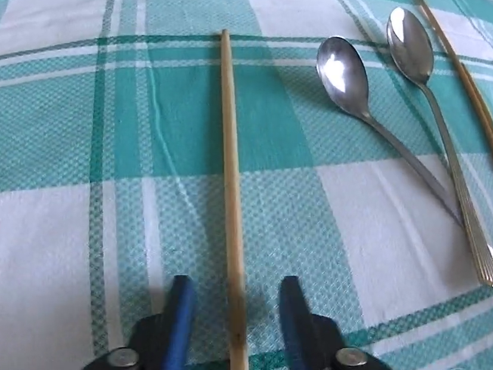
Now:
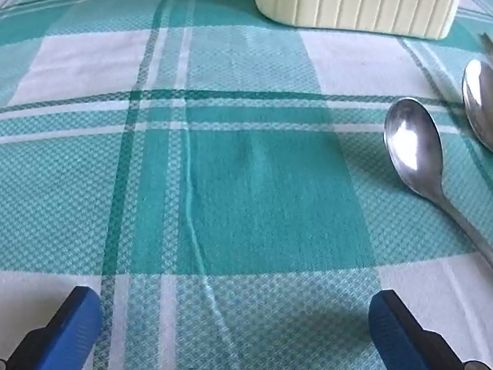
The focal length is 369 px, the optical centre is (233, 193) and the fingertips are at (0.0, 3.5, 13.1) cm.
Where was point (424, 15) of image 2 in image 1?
out of view
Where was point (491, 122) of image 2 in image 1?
[413, 59]
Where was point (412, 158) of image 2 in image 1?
[340, 83]
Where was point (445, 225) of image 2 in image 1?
[372, 137]
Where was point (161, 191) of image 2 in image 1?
[134, 114]
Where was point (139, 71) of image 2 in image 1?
[103, 22]
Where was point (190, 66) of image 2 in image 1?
[148, 16]
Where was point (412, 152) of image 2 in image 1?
[340, 77]
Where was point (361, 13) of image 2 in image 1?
out of view
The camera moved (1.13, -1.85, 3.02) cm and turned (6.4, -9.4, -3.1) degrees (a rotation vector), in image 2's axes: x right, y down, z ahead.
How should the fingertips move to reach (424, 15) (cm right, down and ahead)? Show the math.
Match in image 1: out of view, so can't triangulate
Depth ≈ 22.2 cm
Right of the camera ≈ 14.0 cm
Down from the camera ≈ -13.1 cm
Offset = (right, down, depth) - fingertips = (14.0, -13.1, 22.2) - (0.0, 3.5, 13.1) = (14.0, -16.6, 9.1) cm
Between the fingers? no
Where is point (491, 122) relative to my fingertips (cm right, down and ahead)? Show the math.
Match in image 1: (413, 59)
Lens distortion: too large to triangulate
Depth ≈ 16.9 cm
Right of the camera ≈ 14.6 cm
Down from the camera ≈ -4.0 cm
Offset = (right, down, depth) - fingertips = (14.6, -4.0, 16.9) - (0.0, 3.5, 13.1) = (14.6, -7.5, 3.8) cm
Between the fingers? no
